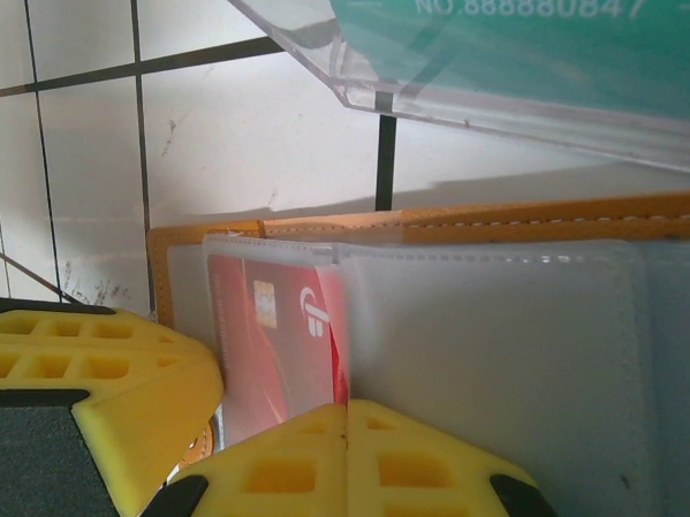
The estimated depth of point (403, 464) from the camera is 7 centimetres.
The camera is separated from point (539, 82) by 6 centimetres.
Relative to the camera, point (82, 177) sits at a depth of 19 centimetres.
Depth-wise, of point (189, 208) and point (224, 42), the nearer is point (224, 42).
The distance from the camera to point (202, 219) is 13 centimetres.
